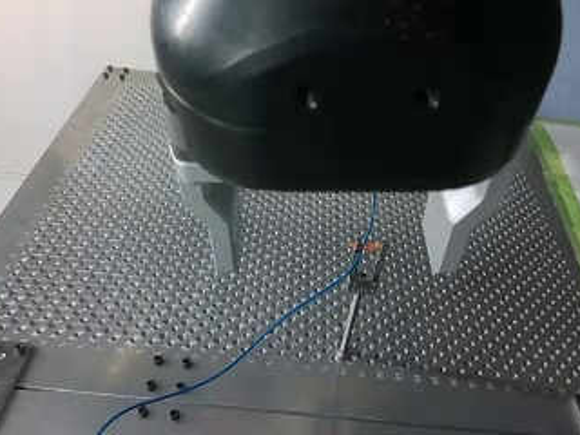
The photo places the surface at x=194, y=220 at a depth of 76.1 centimeters.
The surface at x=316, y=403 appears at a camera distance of 55.4 centimeters.
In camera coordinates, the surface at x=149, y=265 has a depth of 68.5 centimeters.
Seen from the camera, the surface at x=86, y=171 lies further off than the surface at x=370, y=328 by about 18.7 centimeters.
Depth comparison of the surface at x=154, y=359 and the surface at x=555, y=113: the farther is the surface at x=555, y=113.
